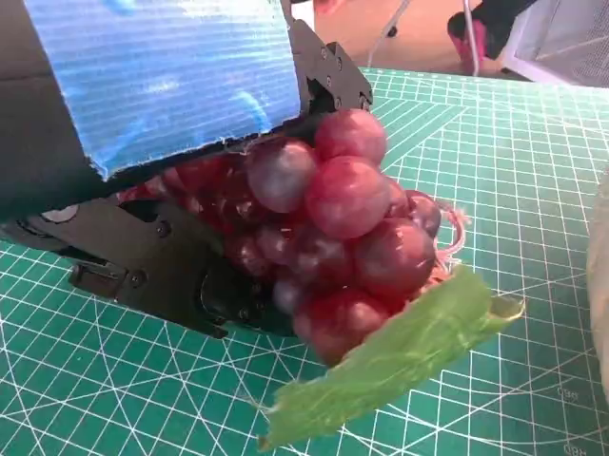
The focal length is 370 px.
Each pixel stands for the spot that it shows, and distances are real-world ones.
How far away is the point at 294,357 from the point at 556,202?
139mm

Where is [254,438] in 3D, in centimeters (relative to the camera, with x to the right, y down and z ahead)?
(-1.5, 6.3, 11.2)

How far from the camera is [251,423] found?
115 mm

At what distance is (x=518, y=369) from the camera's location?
0.121m

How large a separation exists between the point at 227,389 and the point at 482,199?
0.138 m

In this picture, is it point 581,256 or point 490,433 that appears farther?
point 581,256

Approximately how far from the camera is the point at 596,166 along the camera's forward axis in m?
0.186

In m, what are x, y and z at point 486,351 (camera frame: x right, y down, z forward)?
(0.062, 0.041, 0.126)

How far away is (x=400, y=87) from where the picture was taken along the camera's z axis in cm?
24.8

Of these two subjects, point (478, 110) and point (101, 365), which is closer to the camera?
point (101, 365)

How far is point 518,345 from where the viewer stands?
4.98 inches

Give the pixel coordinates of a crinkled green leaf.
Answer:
(399, 357)

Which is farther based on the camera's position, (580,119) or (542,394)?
(580,119)

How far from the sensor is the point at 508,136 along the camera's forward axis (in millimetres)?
207

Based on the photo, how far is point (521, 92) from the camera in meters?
0.237

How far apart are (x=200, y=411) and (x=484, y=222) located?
13.7 cm

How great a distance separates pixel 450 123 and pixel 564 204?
0.254ft

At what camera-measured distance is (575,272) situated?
0.476 feet
